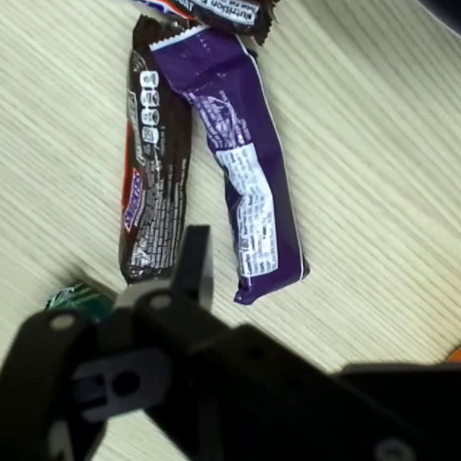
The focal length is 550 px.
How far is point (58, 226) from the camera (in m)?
0.300
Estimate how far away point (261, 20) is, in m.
0.243
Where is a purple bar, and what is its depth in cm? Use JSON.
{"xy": [206, 63], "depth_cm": 25.2}
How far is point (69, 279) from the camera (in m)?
0.312
